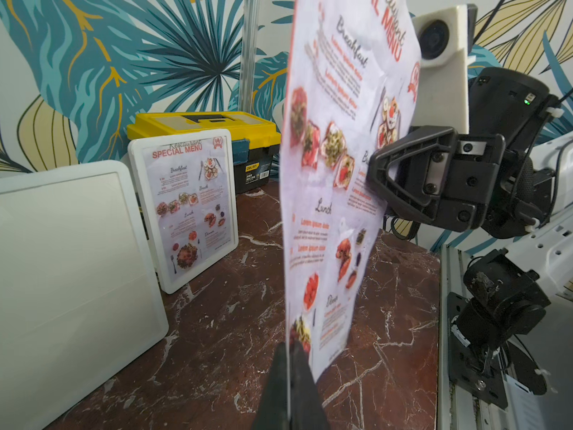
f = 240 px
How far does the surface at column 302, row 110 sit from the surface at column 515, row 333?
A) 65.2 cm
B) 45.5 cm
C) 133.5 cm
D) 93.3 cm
B
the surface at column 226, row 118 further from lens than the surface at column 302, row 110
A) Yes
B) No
A
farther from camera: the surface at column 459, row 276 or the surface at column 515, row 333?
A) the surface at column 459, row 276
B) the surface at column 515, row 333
A
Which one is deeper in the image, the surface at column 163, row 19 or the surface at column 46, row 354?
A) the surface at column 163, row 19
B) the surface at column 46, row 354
A
